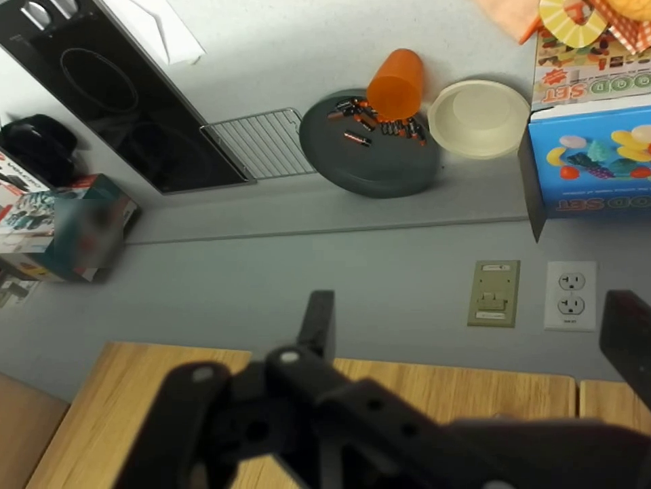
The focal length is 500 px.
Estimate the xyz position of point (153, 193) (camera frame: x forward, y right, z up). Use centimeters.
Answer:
(130.9, -43.4, 12.9)

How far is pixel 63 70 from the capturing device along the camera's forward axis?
0.995m

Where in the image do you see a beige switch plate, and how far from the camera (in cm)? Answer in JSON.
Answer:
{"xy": [492, 293], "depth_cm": 74.7}

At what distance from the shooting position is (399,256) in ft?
2.890

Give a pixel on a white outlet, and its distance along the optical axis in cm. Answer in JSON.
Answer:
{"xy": [570, 296], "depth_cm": 68.3}

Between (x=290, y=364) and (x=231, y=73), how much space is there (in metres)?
0.835

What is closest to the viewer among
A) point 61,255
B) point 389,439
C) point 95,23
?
point 389,439

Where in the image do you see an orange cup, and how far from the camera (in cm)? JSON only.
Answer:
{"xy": [397, 84], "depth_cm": 67.9}

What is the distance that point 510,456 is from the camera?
84 mm

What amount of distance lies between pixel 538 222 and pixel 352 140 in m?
0.376

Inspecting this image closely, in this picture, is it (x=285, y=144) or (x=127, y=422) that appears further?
(x=285, y=144)

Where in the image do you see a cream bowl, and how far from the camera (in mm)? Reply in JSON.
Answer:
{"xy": [479, 118], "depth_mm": 780}

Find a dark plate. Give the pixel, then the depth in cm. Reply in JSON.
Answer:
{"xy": [367, 162], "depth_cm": 92.9}

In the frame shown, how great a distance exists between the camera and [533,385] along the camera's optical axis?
0.305 meters

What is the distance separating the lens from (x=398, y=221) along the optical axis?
3.037ft

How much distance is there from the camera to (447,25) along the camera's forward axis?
0.670m

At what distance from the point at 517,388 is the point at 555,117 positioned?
0.346m

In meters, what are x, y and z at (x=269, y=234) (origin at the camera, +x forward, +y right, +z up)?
(1.089, -0.119, 0.021)

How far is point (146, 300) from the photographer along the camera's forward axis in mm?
1176

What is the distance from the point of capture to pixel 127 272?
1276 millimetres

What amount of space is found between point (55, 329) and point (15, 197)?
416 millimetres

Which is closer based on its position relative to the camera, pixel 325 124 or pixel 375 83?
pixel 375 83
